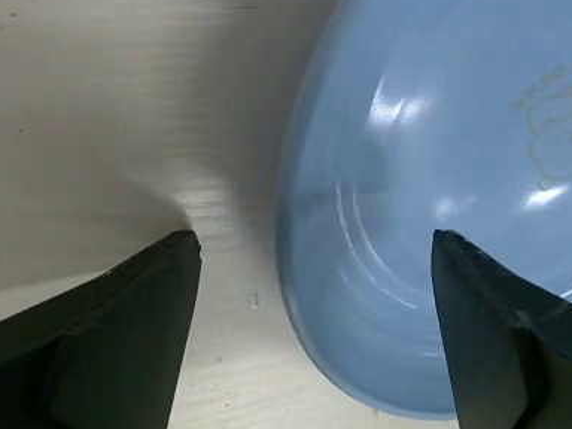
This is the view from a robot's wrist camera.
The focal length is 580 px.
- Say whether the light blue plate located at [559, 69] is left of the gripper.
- Nope
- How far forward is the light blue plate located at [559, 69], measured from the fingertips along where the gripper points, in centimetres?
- 4 centimetres
